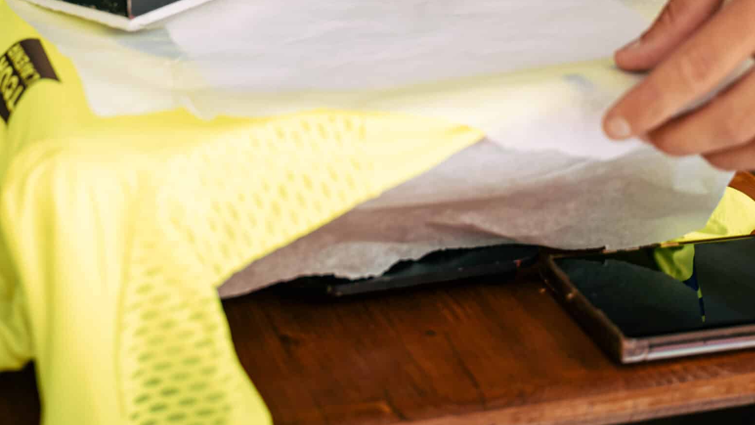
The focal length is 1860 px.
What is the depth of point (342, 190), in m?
0.96
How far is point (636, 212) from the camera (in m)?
1.06
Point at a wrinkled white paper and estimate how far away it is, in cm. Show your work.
Pixel: (430, 56)
Edges: (10, 1), (725, 176)
Apparent size = √((725 - 10)² + (176 - 1)²) = 736 px
Physical size ≈ 41.4 cm
Distance = focal length · physical size / apparent size = 1860 · 41.4 / 736 = 104.6 cm
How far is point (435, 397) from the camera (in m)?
0.97
